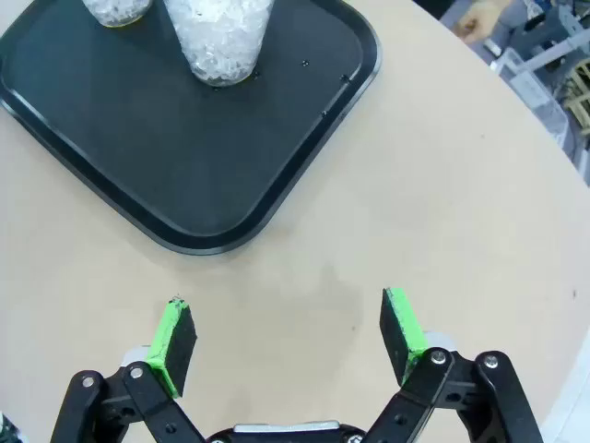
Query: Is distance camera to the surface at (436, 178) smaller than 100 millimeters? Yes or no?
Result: no
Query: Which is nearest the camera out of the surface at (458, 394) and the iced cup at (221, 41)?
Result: the surface at (458, 394)
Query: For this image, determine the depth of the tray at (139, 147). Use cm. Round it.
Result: around 24 centimeters
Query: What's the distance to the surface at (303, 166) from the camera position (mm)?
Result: around 254 millimeters
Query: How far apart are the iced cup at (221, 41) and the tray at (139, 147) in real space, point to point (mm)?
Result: around 110 millimeters
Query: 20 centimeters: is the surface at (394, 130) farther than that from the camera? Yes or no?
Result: yes
